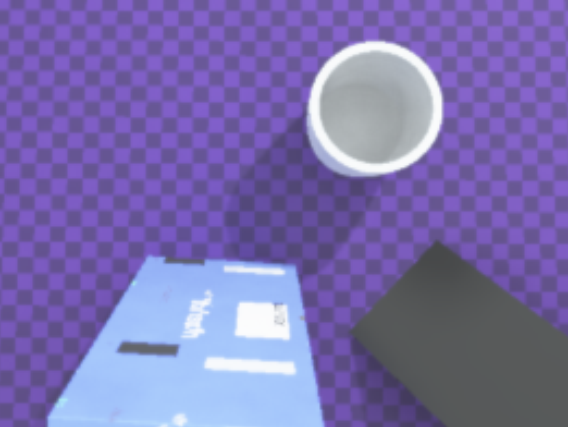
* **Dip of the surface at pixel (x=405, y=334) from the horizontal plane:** 38 deg
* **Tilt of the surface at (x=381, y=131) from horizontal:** 0 deg
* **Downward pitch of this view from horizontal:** 86 deg
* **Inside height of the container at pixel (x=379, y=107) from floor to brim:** 52 millimetres
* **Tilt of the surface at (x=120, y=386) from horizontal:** 76 deg
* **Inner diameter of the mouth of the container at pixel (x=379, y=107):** 52 millimetres
